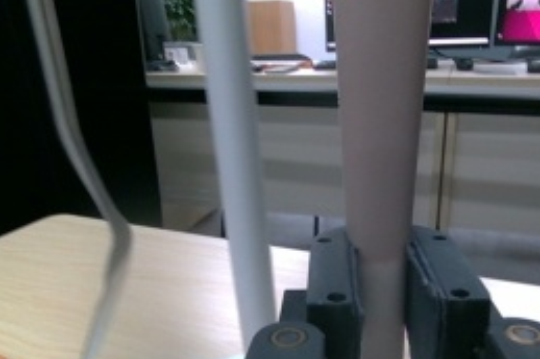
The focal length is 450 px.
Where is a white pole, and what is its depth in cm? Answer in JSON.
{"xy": [226, 57], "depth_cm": 16.9}
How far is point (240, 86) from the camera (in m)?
0.175
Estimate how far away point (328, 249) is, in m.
0.096
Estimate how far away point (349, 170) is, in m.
0.091
